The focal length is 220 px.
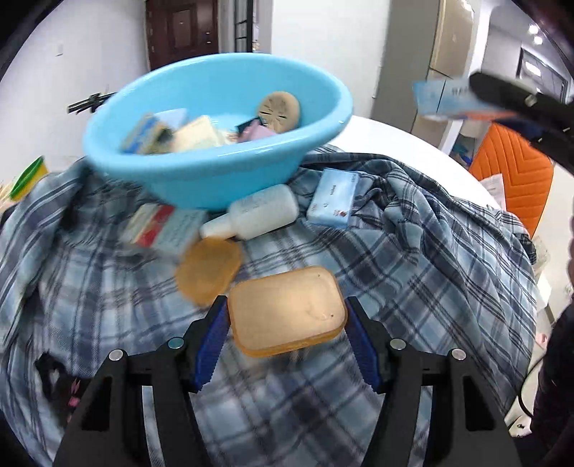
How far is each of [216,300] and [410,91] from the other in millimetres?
1869

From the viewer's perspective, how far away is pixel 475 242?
0.672 feet

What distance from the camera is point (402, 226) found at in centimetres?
19.4

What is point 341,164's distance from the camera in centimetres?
27.1

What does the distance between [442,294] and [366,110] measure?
79.09 inches

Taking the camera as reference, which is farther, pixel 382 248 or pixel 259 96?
pixel 259 96

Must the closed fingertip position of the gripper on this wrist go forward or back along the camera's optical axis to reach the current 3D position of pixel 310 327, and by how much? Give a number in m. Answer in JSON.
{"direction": "back", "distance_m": 0.030}

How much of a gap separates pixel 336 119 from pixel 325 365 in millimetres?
188

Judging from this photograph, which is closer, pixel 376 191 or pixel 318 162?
pixel 376 191

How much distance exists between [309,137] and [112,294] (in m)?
0.217

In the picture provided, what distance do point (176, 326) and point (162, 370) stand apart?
0.343ft

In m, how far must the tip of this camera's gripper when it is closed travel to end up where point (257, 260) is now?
0.073

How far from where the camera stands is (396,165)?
0.229 metres

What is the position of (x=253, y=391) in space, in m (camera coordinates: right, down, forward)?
(-0.023, 0.104, 0.127)

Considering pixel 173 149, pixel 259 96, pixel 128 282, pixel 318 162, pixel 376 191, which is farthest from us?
pixel 259 96

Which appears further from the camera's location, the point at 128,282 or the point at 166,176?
the point at 128,282

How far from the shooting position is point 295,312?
0.105 meters

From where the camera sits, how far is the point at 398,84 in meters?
1.253

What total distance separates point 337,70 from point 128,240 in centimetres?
180.1

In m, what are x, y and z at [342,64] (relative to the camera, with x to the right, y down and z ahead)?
(0.430, -1.358, 1.241)

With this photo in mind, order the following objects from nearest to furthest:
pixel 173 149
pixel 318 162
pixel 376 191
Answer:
pixel 173 149
pixel 376 191
pixel 318 162

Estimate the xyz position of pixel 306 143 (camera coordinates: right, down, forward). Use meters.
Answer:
(0.013, -0.067, 0.138)

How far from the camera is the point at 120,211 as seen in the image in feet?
0.731

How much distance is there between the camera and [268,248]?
0.204 meters

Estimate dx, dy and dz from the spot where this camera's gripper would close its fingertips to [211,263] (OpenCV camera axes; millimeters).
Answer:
(-60, -18, 39)

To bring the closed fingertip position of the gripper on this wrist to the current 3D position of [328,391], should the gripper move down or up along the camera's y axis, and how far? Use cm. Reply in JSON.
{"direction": "down", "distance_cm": 7.1}

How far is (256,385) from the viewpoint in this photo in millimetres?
130
